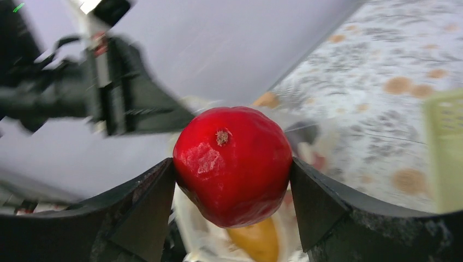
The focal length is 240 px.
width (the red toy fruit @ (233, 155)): 6.2 cm
